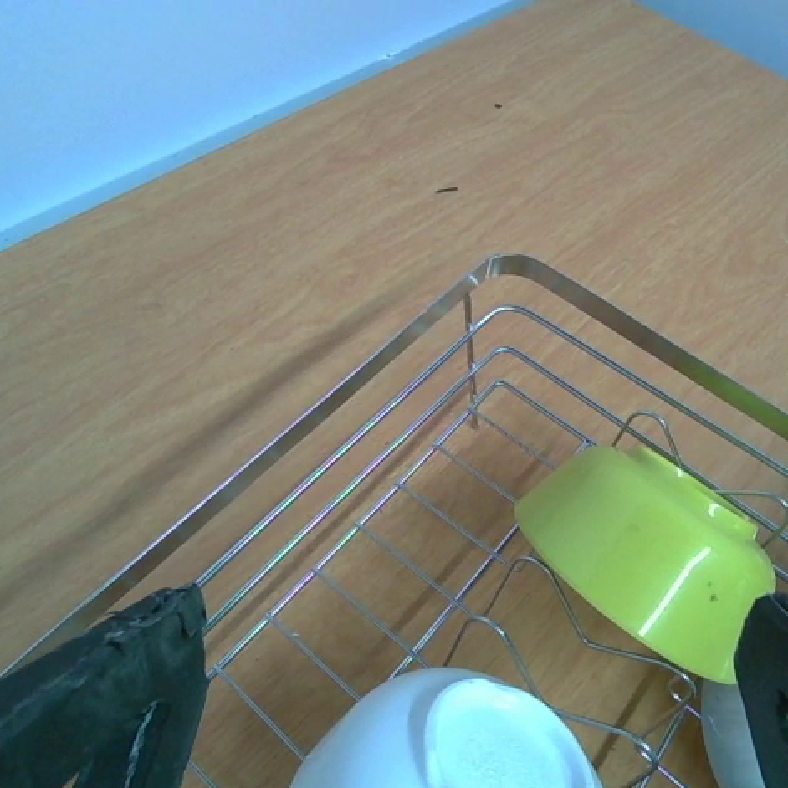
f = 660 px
I'm aiming for the white bowl at (x=437, y=735): left or right from here?
Left.
how much distance between gripper fingers and the yellow-green bowl at (x=638, y=536)
(Unit: mm)
151 mm.
From the fingertips, how far forward (along the gripper axis) is the white bowl at (x=437, y=735), in mm?
60 mm.
Do I correct left or right to get aligned with the dish rack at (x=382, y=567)?
Left.
How far ahead along the tool axis is the dish rack from the TCP, in mm?
196 mm.
on the wrist cam picture how far up or down is the white bowl at (x=437, y=735) from where the fingers aim
(Unit: mm)
Down: 104 mm.
